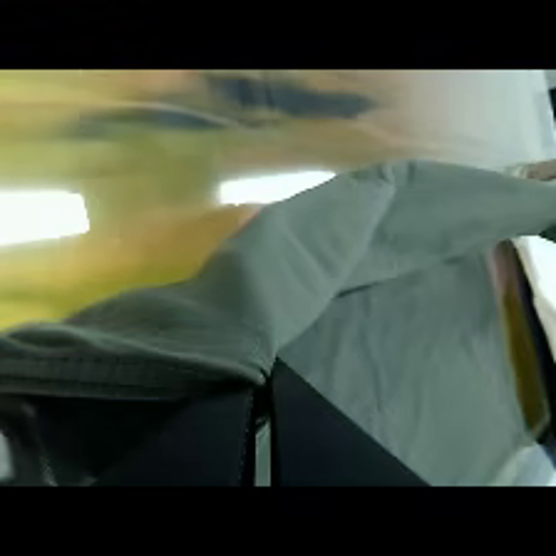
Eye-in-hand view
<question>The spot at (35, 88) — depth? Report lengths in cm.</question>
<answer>Approximately 28.9 centimeters.</answer>
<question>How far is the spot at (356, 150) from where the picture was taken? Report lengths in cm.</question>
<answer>About 51.2 centimeters.</answer>
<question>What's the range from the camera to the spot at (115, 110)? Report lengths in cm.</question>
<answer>Its depth is about 32.3 centimeters.</answer>
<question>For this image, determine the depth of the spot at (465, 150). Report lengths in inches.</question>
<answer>It's 27.6 inches away.</answer>
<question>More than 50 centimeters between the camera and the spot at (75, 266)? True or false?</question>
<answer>False.</answer>
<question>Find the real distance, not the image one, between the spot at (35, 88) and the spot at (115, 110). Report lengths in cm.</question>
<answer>Straight line: 4.6 centimeters.</answer>
